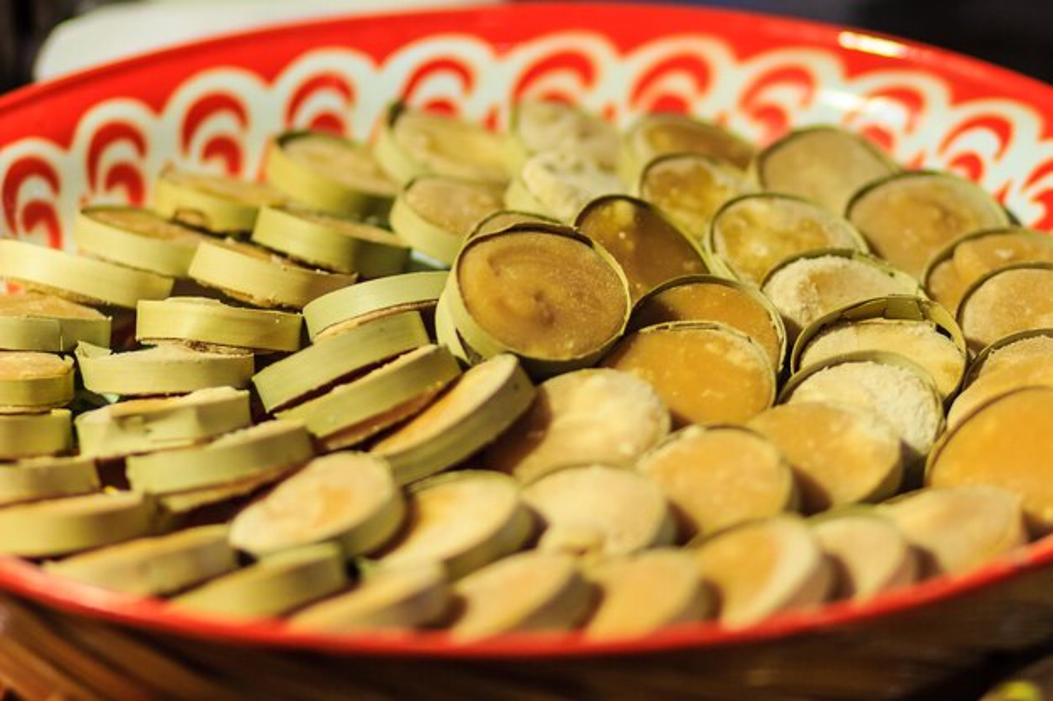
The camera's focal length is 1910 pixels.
The sliced food piece located at [153, 562] and the round slice with dark rim located at [582, 424] sit about 128 mm from each other.
The sliced food piece located at [153, 562] appears at a camera distance of 461 mm.
The picture puts the round slice with dark rim located at [582, 424] at a depth of 526 mm.
